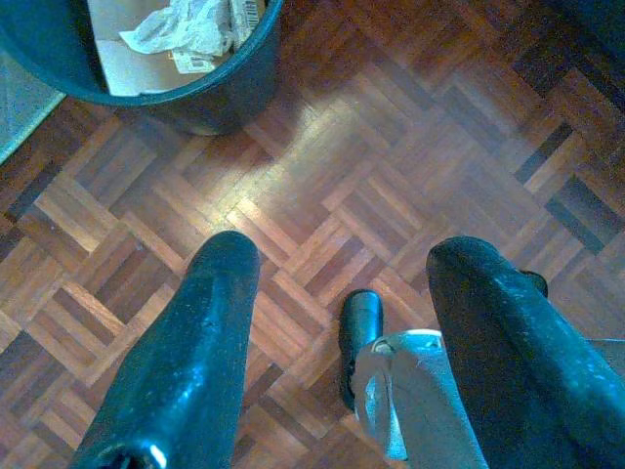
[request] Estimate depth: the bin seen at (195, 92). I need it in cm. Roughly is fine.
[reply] 36 cm, roughly.
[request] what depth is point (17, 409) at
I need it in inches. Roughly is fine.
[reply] It's roughly 25 in from the lens.
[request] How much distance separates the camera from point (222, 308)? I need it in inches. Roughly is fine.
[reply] The depth is 3 in.
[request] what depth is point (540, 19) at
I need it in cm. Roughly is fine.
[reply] Approximately 64 cm.
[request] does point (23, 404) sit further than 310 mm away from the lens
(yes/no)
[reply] yes
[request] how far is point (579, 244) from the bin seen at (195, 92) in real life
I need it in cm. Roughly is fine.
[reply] ~64 cm
